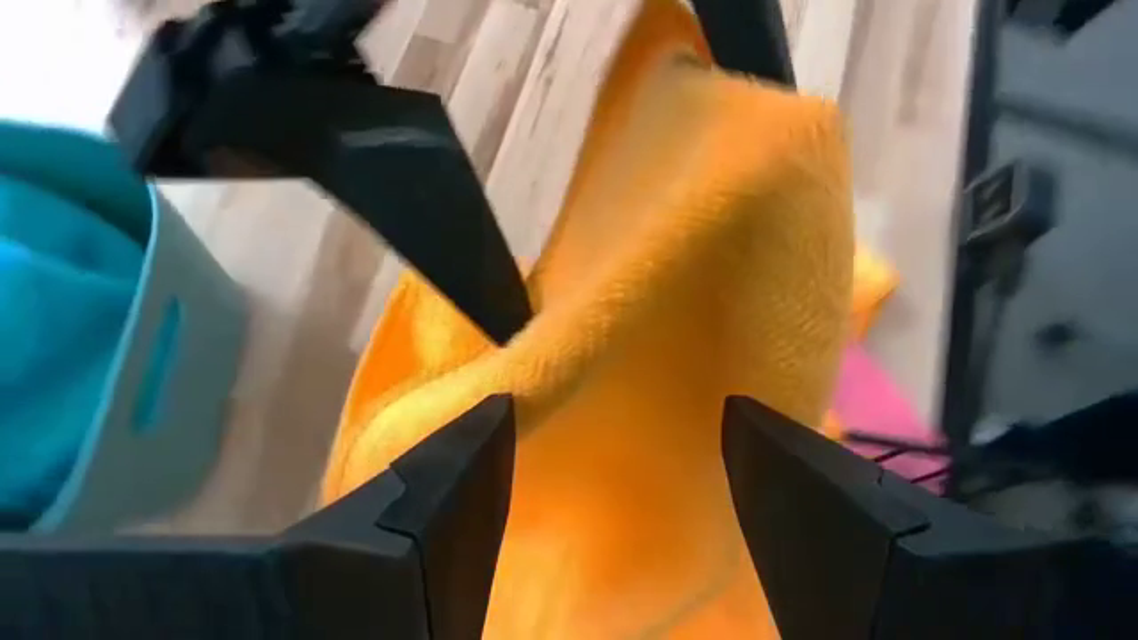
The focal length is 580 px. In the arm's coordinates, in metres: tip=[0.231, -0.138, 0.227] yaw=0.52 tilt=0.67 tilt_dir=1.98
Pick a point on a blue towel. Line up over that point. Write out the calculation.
Blue towel: pixel (64, 345)
Where the gripper would land: (555, 484)
Gap right in the picture ≈ -0.212 m
Gap up in the picture ≈ 0.050 m
Picture right, in the arm's axes = (cos(yaw), sin(yaw)) = (cos(0.52), sin(0.52)) = (0.868, 0.497)
Picture up, in the arm's axes = (-sin(yaw), cos(yaw)) = (-0.497, 0.868)
Move = gap right * picture right + gap up * picture up = -0.212 * (0.868, 0.497) + 0.050 * (-0.497, 0.868) = (-0.209, -0.062) m
Goal = tip + move = (0.231, -0.138) + (-0.209, -0.062) = (0.022, -0.200) m
Length of the move = sqrt((-0.209)^2 + (-0.062)^2) = 0.218 m
Lined up before moving (within 0.02 m)? 0.218 >= 0.02, so no
